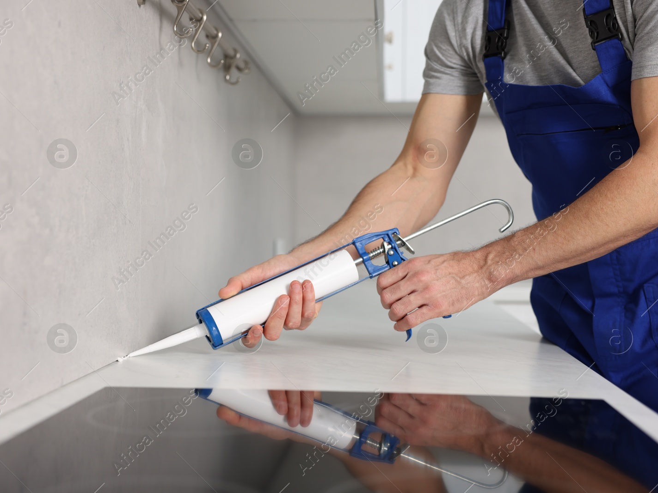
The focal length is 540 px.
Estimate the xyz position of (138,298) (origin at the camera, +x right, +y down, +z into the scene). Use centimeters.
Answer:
(-29, 8, 83)

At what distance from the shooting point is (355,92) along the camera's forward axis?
6.77 feet

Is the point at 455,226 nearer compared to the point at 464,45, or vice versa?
the point at 464,45

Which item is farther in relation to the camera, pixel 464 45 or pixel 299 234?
pixel 299 234

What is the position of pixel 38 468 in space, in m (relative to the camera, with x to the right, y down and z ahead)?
(-0.22, 0.17, 0.42)

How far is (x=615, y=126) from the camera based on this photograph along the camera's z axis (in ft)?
2.71

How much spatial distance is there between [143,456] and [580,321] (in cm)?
71

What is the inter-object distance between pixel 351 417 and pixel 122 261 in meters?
0.41

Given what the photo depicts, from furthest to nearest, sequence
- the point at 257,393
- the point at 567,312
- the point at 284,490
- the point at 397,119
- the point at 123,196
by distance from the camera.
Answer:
the point at 397,119, the point at 567,312, the point at 123,196, the point at 257,393, the point at 284,490

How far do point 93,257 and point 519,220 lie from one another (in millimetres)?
2218

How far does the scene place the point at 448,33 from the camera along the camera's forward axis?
1071 mm

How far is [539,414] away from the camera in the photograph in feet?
1.86

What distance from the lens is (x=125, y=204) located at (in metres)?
0.78

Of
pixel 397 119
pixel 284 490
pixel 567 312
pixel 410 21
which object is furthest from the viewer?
pixel 397 119

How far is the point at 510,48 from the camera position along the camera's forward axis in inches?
38.9

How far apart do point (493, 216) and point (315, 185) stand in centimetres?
84

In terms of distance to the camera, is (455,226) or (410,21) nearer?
(410,21)

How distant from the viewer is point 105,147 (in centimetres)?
71

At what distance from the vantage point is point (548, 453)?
0.46 metres

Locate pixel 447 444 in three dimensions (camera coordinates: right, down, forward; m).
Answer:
(0.10, 0.17, 0.48)

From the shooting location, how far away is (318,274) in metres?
0.77

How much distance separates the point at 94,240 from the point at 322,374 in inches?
13.3

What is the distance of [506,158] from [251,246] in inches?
55.2
